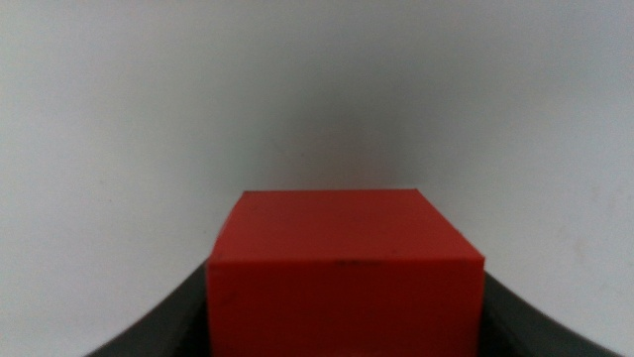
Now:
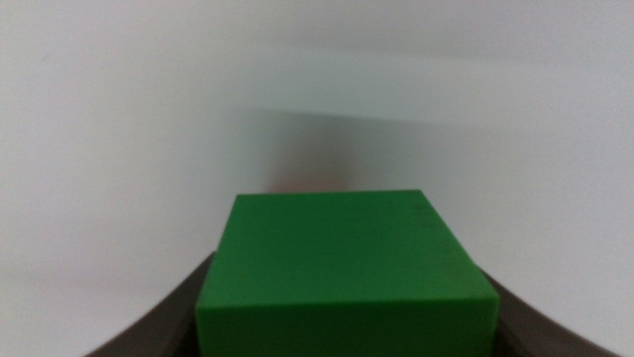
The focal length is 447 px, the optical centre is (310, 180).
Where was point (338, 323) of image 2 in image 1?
moved
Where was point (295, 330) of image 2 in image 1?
moved
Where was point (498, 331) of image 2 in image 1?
on the gripper
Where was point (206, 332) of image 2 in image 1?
on the gripper
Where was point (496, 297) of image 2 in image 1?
on the gripper
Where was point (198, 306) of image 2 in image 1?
on the gripper
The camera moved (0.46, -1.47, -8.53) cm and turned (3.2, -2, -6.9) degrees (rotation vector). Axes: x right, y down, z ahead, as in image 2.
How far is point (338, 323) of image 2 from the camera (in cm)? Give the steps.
Match in image 1: it moved, so can't triangulate
Depth ≈ 8.5 cm
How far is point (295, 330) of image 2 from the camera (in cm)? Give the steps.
Match in image 1: it moved, so can't triangulate
Depth ≈ 8.5 cm
